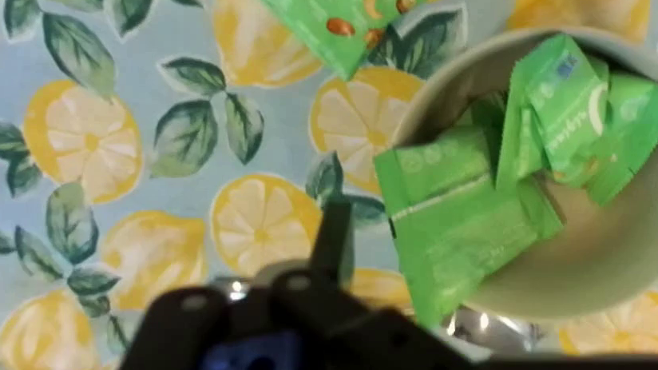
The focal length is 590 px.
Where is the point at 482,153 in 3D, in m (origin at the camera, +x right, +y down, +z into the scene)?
(0.074, -0.015, 0.274)

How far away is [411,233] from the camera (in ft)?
0.888

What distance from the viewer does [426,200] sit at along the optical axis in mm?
271

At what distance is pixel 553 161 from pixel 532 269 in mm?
75

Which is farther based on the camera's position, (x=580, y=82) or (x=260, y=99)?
(x=260, y=99)

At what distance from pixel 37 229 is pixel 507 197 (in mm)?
302

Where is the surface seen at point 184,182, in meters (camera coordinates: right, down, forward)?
(-0.087, -0.002, 0.370)

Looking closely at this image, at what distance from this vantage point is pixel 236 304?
120mm

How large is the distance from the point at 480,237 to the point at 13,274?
318mm

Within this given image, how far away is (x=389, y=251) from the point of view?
1.176 feet

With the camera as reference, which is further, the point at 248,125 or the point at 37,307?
the point at 37,307

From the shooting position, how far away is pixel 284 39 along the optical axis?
0.321m

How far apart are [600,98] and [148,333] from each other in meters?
0.206

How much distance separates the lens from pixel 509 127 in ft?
0.835

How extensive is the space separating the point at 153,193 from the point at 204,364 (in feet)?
0.959

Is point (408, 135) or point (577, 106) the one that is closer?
point (577, 106)

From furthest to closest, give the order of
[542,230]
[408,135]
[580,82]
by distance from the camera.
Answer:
[542,230], [408,135], [580,82]

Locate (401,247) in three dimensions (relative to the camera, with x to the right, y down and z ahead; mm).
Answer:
(33, 29, 269)

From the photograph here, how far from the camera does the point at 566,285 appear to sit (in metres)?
0.285

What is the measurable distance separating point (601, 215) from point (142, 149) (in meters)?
0.268

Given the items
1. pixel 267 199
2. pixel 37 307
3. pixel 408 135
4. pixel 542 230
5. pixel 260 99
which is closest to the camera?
pixel 408 135

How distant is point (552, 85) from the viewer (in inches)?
9.30

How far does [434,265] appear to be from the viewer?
10.78 inches
